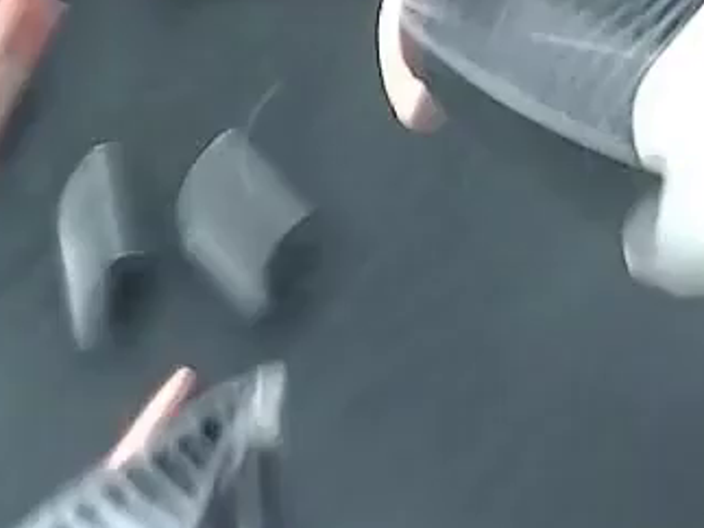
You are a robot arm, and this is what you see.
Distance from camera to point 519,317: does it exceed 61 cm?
Nope.
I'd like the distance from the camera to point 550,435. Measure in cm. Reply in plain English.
Point 550,435 is at a depth of 27.7 cm.
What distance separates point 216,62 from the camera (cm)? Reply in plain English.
Along the camera's viewing axis, point 216,62 is 33.3 cm out.
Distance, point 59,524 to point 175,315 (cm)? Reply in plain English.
Point 59,524 and point 175,315 are 20.2 cm apart.
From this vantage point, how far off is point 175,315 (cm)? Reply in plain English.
From the lens, point 175,315 is about 30.1 cm away.
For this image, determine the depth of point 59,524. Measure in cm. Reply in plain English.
From where the picture was taken, point 59,524 is about 10.1 cm away.
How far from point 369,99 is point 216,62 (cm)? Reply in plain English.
A string stretched from point 216,62 to point 369,99 would measure 5.4 cm.
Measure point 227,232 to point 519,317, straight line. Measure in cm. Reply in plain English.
A straight line from point 227,232 to point 519,317 would be 9.5 cm long.
